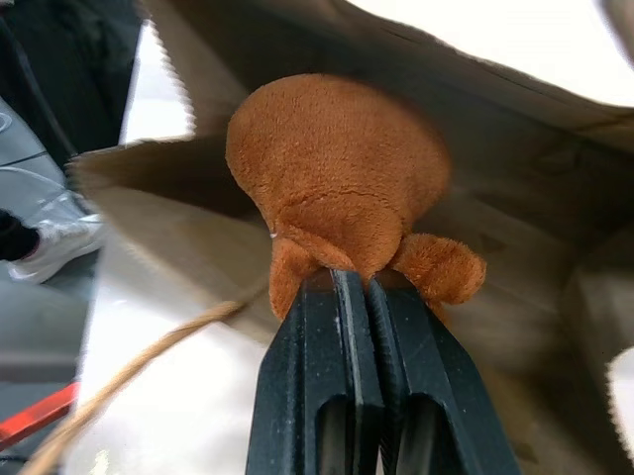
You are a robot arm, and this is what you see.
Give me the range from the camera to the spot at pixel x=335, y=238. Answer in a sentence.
It's roughly 3.7 inches from the lens.
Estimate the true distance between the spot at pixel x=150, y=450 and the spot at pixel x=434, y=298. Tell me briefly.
About 5.6 inches apart.
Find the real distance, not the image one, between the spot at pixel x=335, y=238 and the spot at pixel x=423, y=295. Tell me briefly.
About 1.0 inches.
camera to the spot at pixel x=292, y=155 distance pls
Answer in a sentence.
It's about 4.0 inches away.
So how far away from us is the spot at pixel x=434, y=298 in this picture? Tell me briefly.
3.6 inches, roughly.
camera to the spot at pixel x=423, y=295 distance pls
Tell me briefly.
Around 3.6 inches.
